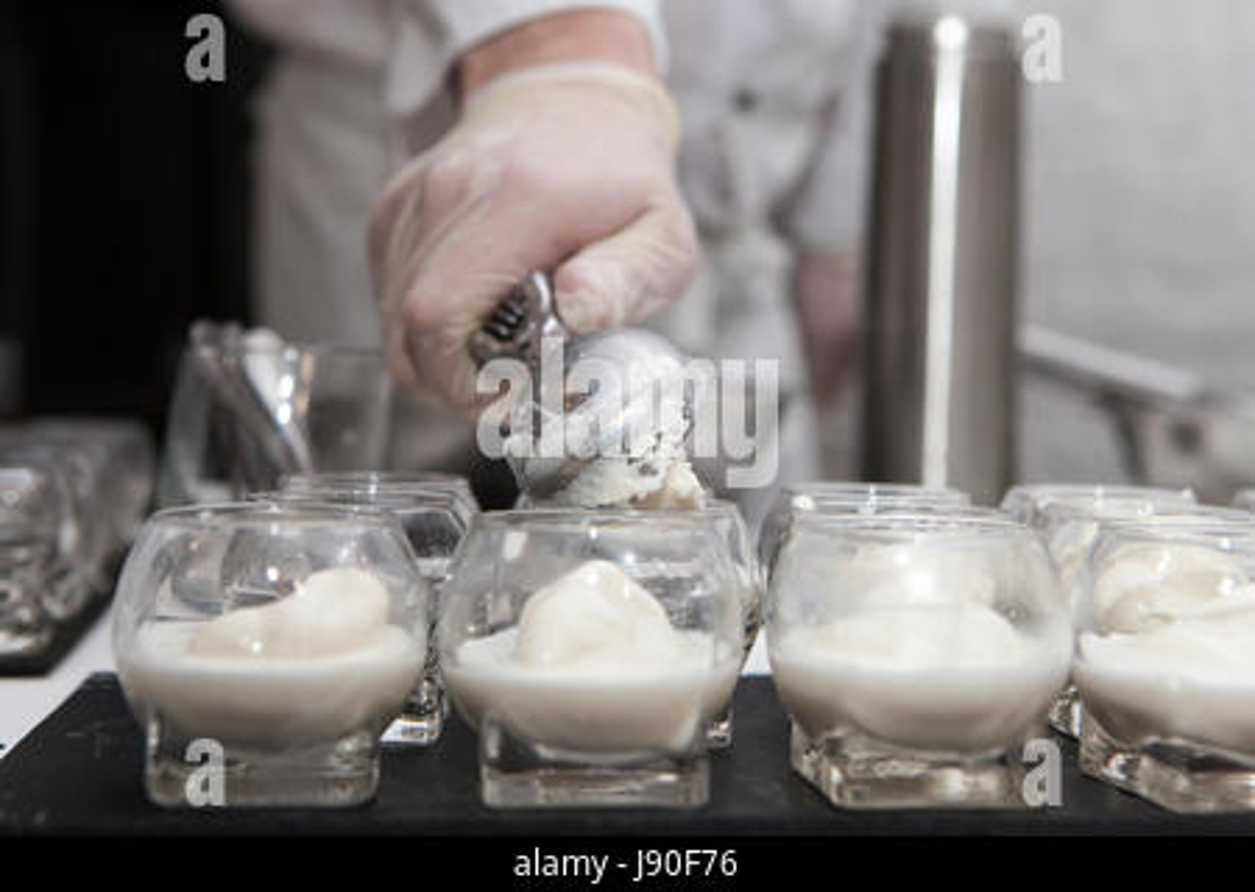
The estimated distance from the white cream dessert seen at column 280, row 667 to the round glass cup seen at column 269, row 650 is 0.7cm.
The estimated distance from the point at column 1239, row 689 to the point at column 280, row 536 is 25.8cm.
The estimated distance from the point at column 224, row 737 to the point at column 1211, row 712 is 26.1cm.
The white cream dessert seen at column 280, row 667 has a depth from the camera of 61.0cm.
Along the camera's viewing axis, the round glass cup seen at column 269, row 650 is 61.5cm out.
The camera sees the point at column 224, row 737 at a depth of 61.7cm.
